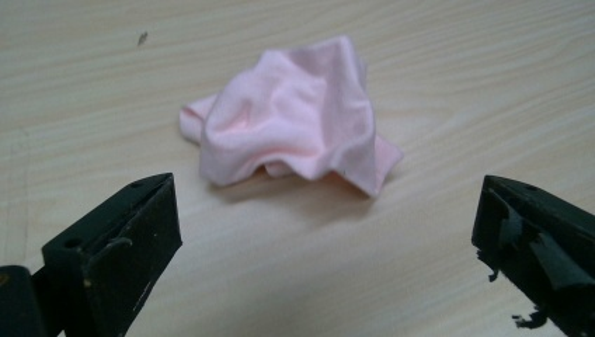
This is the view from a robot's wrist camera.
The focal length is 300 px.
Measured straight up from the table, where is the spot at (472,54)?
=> Its height is 0.0 in.
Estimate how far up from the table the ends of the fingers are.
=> The tips are 2.1 in up.
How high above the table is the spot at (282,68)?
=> It's 1.5 in up.
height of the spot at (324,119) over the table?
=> Its height is 1.1 in.
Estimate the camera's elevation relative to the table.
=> The camera is at 6.1 in.
